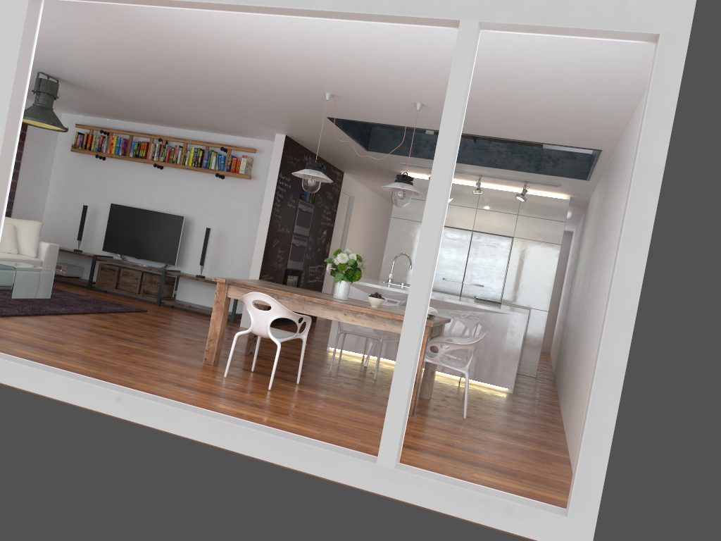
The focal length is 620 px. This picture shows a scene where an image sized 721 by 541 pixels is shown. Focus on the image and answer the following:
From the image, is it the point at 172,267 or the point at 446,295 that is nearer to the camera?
the point at 446,295

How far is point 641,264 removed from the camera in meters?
2.72

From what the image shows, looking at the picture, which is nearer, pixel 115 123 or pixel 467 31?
pixel 467 31

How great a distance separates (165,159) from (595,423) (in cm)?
750

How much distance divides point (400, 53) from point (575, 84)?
1.18 metres

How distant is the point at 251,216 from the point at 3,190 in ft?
16.4

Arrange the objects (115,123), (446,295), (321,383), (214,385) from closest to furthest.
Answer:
1. (214,385)
2. (321,383)
3. (446,295)
4. (115,123)

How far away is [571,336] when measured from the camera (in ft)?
22.4

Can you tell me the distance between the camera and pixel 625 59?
3.60 m

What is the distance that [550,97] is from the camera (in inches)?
178

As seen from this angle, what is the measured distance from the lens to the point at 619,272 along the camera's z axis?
8.98 feet

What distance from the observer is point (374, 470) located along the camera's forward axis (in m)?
3.00

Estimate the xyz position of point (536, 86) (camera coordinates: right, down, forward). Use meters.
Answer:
(1.22, -1.28, 4.35)

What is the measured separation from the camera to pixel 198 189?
8.86 meters

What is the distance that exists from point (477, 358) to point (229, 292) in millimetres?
2923

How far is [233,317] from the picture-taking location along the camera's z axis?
8.21 meters

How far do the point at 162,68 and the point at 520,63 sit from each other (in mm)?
3426

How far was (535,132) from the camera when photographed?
5.57 metres

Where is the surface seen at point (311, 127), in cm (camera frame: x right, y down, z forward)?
(-56, -164, 714)

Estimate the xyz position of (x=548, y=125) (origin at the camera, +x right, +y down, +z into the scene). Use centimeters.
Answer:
(158, -122, 524)

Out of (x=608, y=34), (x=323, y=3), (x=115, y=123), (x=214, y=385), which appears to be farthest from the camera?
(x=115, y=123)

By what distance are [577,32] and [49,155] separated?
8.82 m

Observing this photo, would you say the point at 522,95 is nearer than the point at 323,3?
No
